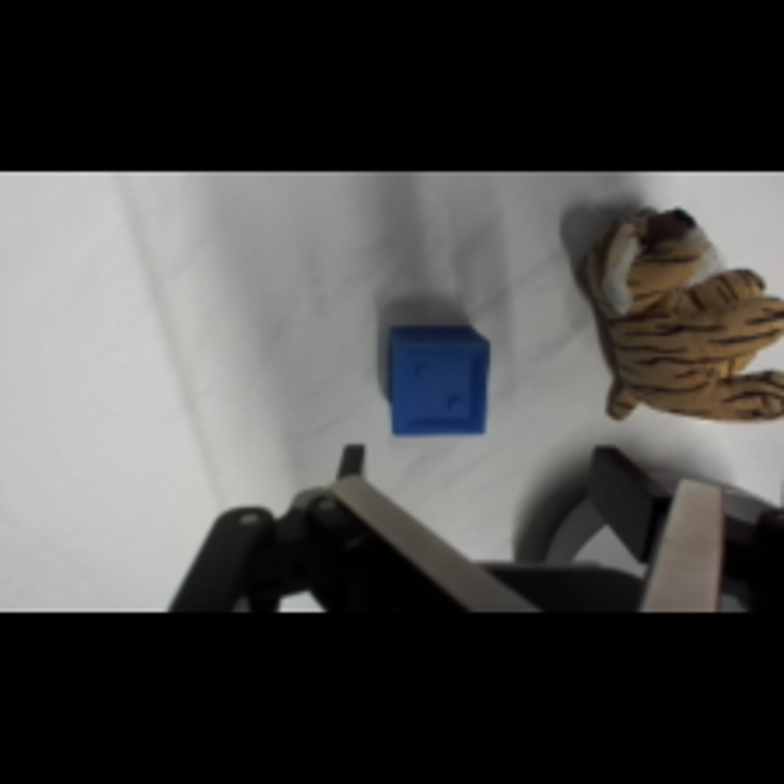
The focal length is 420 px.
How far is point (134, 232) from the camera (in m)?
0.262
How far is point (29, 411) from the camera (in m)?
0.290
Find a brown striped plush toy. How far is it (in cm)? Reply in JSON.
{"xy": [687, 320], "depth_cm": 23.3}
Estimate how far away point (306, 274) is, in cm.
27.2
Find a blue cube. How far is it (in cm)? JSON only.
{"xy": [439, 379], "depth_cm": 24.6}
